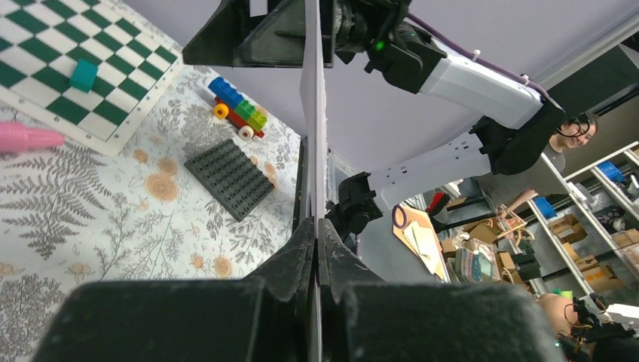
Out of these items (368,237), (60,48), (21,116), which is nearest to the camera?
(21,116)

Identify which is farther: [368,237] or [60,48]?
[368,237]

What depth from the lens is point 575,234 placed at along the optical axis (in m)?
3.56

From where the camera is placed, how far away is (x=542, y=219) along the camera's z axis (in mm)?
3894

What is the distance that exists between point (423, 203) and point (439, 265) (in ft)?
1.00

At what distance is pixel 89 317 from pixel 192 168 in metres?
0.51

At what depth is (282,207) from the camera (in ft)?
2.06

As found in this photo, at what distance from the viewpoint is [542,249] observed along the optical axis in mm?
3781

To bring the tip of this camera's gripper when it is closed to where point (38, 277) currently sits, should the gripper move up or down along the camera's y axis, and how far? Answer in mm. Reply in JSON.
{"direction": "down", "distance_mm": 70}

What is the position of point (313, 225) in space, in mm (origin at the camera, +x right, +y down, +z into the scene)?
(-3, 16, 128)

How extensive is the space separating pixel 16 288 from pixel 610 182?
4552mm

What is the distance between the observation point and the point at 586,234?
3.50 m

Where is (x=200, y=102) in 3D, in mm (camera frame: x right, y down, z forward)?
(-234, -160, 628)

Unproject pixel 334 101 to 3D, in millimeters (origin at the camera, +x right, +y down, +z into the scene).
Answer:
(35, -210, 820)

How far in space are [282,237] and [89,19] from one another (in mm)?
490

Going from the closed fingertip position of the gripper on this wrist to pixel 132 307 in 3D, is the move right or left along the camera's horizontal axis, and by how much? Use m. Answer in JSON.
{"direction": "left", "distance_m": 0.017}

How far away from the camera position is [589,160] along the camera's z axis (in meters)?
3.57

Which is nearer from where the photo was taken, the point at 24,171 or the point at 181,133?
the point at 24,171

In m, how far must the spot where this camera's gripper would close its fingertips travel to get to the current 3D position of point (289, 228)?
0.46

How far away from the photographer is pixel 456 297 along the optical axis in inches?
1.28

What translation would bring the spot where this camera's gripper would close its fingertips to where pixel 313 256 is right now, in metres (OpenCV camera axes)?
(0.000, 0.004, -0.047)

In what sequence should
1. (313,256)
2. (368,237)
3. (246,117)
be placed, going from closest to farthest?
(313,256) < (246,117) < (368,237)

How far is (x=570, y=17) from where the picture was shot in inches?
26.97

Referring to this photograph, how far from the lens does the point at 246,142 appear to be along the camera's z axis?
658 mm

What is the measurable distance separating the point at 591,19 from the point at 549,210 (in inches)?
156.58

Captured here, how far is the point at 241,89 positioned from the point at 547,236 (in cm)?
425.8

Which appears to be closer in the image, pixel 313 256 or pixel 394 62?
pixel 313 256
